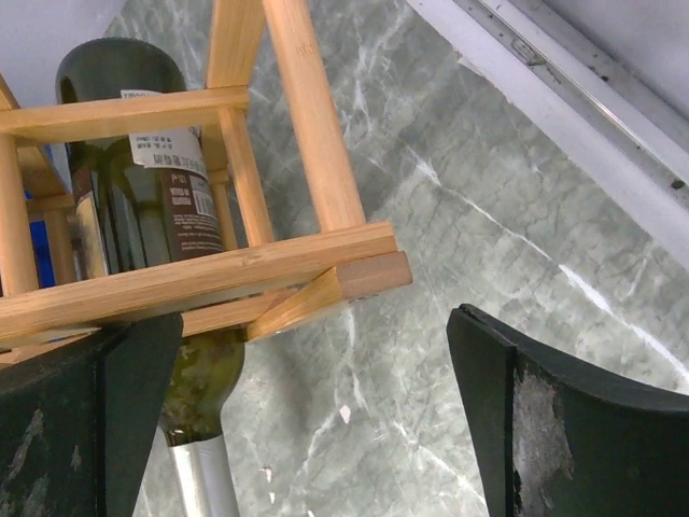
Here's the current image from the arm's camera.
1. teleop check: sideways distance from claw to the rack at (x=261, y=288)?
1.2 cm to the left.
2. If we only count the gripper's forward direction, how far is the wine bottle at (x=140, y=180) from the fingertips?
10.2 cm.
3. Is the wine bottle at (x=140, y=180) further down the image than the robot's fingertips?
No.
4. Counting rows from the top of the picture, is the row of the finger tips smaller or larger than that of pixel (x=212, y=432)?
Smaller.
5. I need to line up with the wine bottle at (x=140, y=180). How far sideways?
9.3 cm to the left.
